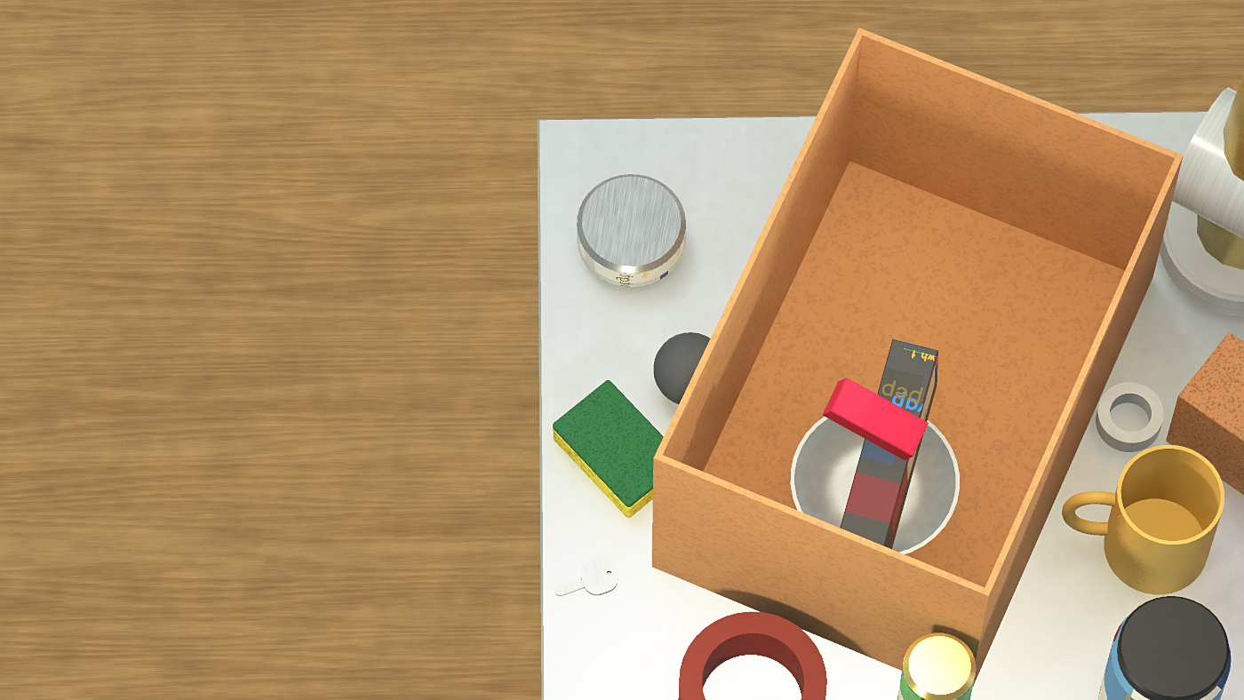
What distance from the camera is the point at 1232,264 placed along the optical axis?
12.146 feet

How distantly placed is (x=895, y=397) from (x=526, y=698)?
89.0cm

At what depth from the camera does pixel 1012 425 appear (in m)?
3.69

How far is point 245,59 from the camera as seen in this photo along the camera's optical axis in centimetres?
460.3

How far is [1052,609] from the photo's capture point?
3.63 m

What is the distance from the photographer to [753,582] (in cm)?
357.9

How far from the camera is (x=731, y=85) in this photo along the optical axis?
15.064 ft

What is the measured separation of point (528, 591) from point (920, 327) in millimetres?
775

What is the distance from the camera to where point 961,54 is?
460.5 centimetres

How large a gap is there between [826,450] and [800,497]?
0.163ft

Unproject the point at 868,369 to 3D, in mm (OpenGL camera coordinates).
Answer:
(191, -15, -3707)

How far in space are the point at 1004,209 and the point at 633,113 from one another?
90.0 centimetres

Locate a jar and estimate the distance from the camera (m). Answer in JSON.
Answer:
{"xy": [1168, 654], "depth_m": 3.482}

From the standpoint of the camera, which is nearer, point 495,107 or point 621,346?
point 621,346

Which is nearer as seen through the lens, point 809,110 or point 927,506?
point 927,506

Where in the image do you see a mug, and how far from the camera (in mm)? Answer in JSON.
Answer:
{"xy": [1157, 519], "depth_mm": 3656}

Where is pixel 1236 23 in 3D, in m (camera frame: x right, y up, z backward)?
(0.592, 0.315, -4.618)

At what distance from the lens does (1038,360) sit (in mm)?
3710
